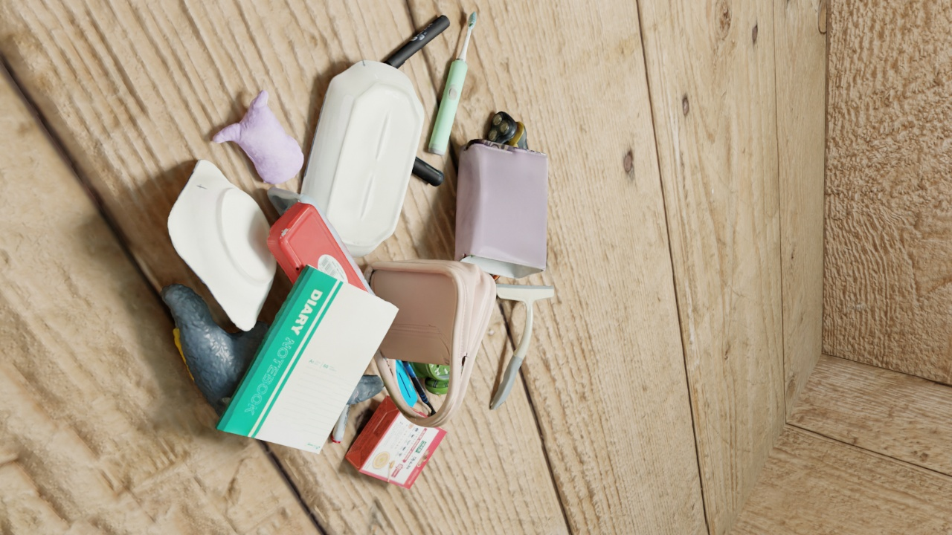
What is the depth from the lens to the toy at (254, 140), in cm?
81.0
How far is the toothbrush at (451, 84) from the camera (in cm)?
103.4
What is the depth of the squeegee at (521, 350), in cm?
126.1
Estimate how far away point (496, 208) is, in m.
1.028
